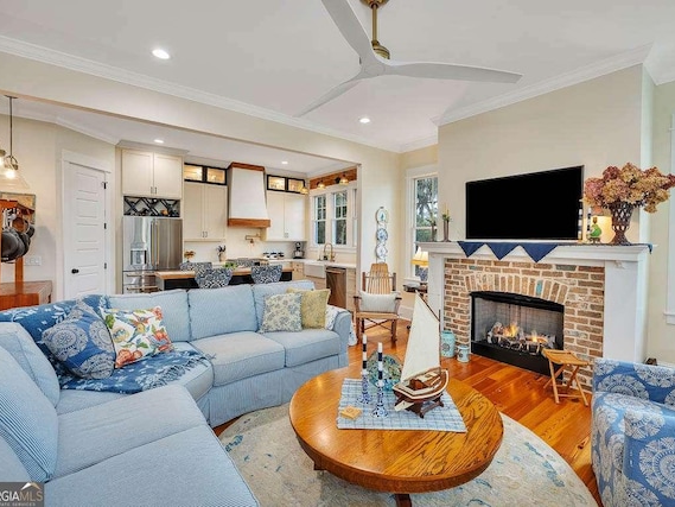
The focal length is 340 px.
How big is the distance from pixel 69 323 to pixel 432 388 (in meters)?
2.16

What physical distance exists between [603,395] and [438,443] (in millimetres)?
1195

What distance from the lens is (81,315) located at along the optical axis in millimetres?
2212

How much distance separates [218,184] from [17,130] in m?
2.93

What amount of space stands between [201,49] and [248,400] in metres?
2.81

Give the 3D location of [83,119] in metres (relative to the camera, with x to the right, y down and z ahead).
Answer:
(-3.16, -1.67, 4.34)

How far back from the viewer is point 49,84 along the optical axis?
2888 millimetres

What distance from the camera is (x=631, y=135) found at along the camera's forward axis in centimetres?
276

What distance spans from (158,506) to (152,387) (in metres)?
1.08

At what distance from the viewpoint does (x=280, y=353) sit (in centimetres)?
273

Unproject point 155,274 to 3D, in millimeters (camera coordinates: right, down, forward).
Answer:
(-2741, 324, 5230)

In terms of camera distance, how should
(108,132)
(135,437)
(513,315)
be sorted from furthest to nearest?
(108,132)
(513,315)
(135,437)

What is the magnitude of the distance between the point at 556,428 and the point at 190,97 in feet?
14.4

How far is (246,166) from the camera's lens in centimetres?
668

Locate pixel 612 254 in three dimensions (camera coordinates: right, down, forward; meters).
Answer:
(2.27, 0.01, 2.72)

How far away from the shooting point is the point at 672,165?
9.79 ft

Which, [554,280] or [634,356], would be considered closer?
[634,356]

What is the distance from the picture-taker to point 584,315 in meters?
3.01

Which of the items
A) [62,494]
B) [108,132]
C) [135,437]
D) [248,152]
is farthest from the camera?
[248,152]

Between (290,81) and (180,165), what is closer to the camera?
(290,81)

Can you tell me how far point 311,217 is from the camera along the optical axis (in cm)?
763

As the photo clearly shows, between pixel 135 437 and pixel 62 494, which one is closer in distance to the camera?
pixel 62 494

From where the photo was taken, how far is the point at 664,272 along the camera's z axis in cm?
306
